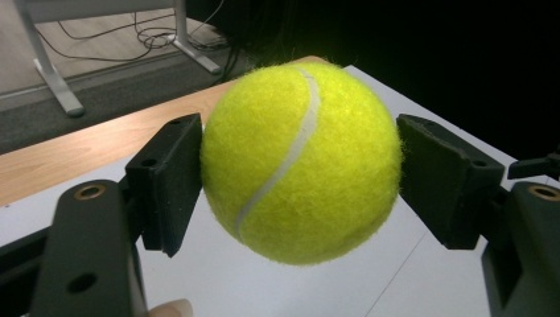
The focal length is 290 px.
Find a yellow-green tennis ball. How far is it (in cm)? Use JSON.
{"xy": [300, 152], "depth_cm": 6.8}
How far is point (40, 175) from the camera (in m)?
0.329
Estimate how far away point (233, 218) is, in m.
0.080
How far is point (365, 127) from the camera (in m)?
0.075
